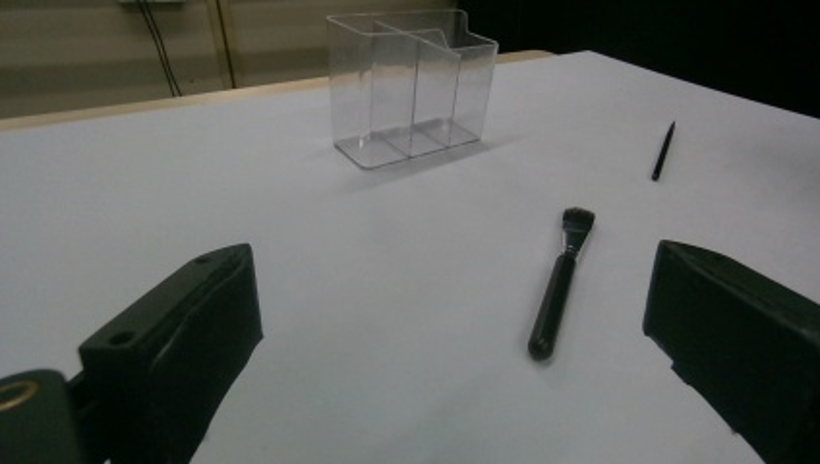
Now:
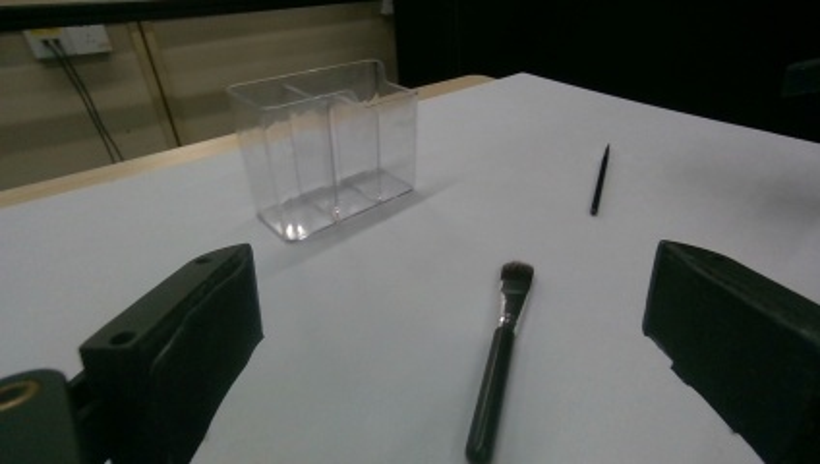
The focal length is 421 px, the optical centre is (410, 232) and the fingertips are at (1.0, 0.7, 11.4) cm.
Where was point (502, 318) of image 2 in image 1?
[564, 248]
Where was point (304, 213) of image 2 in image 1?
[379, 147]
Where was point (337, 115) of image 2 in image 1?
[425, 56]
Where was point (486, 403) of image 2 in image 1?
[549, 309]
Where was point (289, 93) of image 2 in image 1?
[380, 31]
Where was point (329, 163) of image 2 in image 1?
[410, 105]
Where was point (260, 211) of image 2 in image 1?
[337, 141]
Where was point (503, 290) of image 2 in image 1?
[565, 229]
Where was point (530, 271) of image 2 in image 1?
[592, 216]
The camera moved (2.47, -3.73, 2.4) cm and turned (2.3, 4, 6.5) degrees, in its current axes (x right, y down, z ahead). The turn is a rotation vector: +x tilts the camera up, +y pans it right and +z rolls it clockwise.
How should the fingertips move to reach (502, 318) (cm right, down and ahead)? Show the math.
In image 1: (564, 248)
Lens distortion: small
Without the rotation = (564, 248) rotated by (-2.3, -4, -6.5) degrees = (533, 249)
Shift in y = 249 - 318 = -69 px
Pixels from centre = 249 - 232 = 17 px
Depth = (focal length * move down - pixels from centre * move ahead) / shift = (421 * (-3.73) - 17 * 2.4) / (-69) = (-1570.33 - 40.8) / (-69) = -1611.13 / (-69) = 23.3 cm
Right of the camera = (x - centre x) * depth / focal length = (502 - 410) * 23.3 / 421 = 5.1 cm
Down from the camera = (y - centre y) * depth / focal length = (318 - 232) * 23.3 / 421 = 4.8 cm
From the fingertips = (right, down, depth) - fingertips = (5.1, 4.8, 23.3) - (1.0, 0.7, 11.4) = (4.1, 4.1, 11.9) cm
Between the fingers? no
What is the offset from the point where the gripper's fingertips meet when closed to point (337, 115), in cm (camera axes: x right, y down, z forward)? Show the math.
In image 1: (425, 56)
Lens distortion: small
Without the rotation = (425, 56) rotated by (-2.3, -4, -6.5) degrees = (377, 76)
Shift in x = 377 - 337 = 40 px
Pixels from centre = 377 - 410 = -33 px
Depth = (focal length * move right - pixels from centre * move ahead) / shift = (421 * 2.47 - (-33) * 2.4) / 40 = (1039.87 - (-79.2)) / 40 = 1119.07 / 40 = 28.0 cm
Right of the camera = (x - centre x) * depth / focal length = (337 - 410) * 28.0 / 421 = -4.9 cm
Down from the camera = (y - centre y) * depth / focal length = (115 - 232) * 28.0 / 421 = -7.8 cm
From the fingertips = (right, down, depth) - fingertips = (-4.9, -7.8, 28.0) - (1.0, 0.7, 11.4) = (-5.9, -8.5, 16.6) cm
Between the fingers? no
